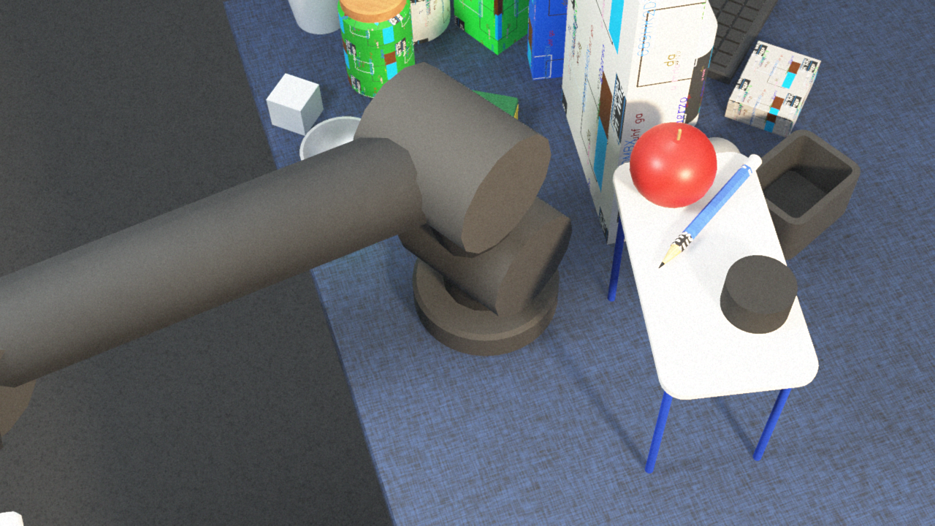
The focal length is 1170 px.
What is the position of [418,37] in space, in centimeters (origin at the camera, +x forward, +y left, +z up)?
(126.4, 5.2, 24.3)

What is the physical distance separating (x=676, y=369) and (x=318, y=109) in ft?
1.744

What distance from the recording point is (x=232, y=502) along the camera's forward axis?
1720 millimetres

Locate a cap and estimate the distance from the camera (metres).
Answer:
(758,294), 0.851 metres

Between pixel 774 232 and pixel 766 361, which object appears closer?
pixel 766 361

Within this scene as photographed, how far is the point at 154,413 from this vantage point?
180.4cm

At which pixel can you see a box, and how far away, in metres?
[772, 89], 1.195 metres

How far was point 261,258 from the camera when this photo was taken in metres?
0.834

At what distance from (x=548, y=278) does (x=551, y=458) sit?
0.512 feet

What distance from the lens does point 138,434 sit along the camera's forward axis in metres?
1.785

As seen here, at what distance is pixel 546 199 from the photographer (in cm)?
115.6

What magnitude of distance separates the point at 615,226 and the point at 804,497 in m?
0.297

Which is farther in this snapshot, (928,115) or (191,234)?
(928,115)

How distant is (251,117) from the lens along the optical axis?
7.036ft

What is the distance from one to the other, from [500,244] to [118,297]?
0.994ft

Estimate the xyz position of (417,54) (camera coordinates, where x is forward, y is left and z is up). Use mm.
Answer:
(1271, 54, 226)

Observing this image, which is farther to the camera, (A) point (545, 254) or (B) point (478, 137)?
(A) point (545, 254)

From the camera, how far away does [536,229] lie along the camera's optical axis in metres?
0.951

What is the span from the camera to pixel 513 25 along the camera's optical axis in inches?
49.41
